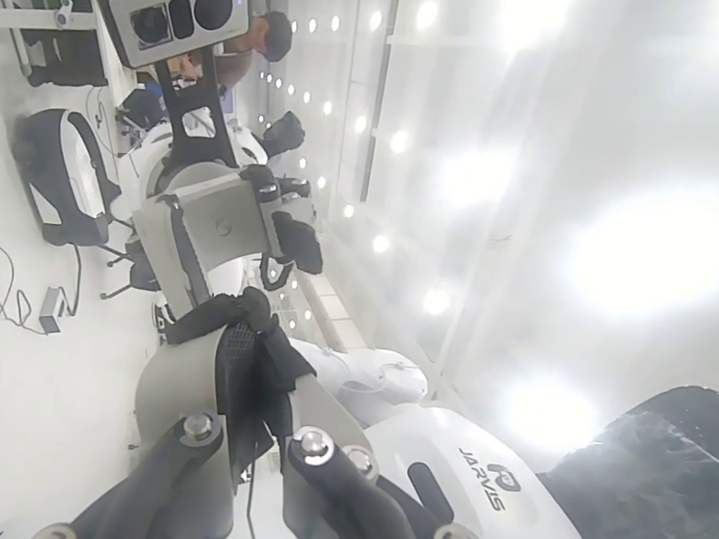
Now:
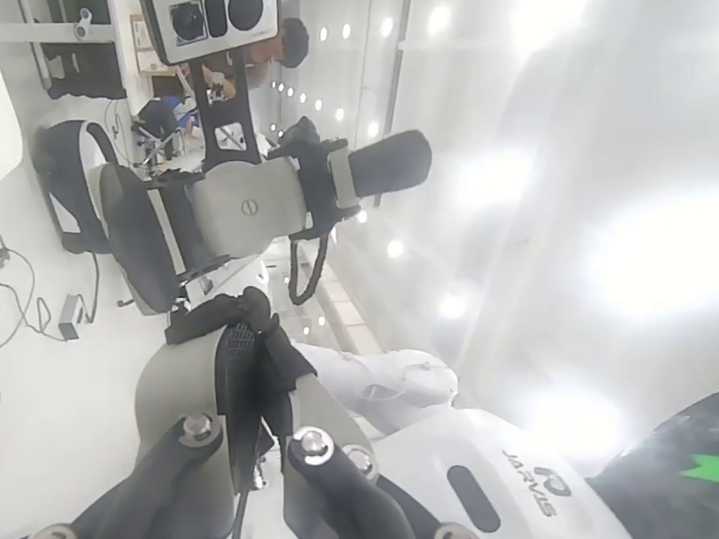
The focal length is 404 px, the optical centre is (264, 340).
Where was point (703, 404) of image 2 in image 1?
[649, 404]
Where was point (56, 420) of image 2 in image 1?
[37, 413]
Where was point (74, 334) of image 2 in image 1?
[55, 327]
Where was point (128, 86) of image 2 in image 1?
[109, 75]
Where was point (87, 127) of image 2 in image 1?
[68, 116]
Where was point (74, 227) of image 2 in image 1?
[55, 218]
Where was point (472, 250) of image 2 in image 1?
[455, 247]
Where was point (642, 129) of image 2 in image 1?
[620, 131]
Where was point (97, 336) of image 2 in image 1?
[79, 329]
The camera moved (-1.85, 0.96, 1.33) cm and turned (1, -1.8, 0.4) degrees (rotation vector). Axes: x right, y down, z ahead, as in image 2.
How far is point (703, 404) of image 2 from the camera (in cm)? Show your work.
Same point in image 1: (649, 404)
Lens distortion: small
Without the rotation = (649, 404) rotated by (-1, 1.8, -0.4) degrees = (676, 411)
Shift in x = 676 - 703 = -27 px
Pixels from centre = 676 - 264 = 412 px
Depth = (focal length · move right - pixels from centre · move ahead) / shift = (404 · (-1.85) - 412 · 1.33) / (-27) = (-747.4 - 547.96) / (-27) = -1295.36 / (-27) = 48.0 cm
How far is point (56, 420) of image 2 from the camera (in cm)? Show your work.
Same point in image 1: (37, 413)
Lens distortion: small
Without the rotation = (37, 413) rotated by (-1, 1.8, -0.4) degrees = (53, 421)
Shift in x = 53 - 56 = -3 px, too small to triangulate
Estimated depth ≈ 209.5 cm
